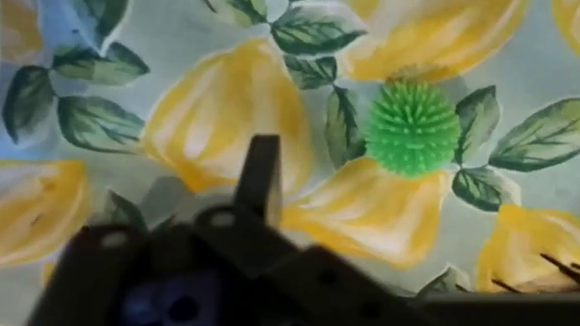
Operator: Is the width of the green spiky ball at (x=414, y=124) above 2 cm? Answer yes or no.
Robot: yes
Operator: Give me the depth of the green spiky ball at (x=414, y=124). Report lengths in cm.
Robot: 24.7 cm
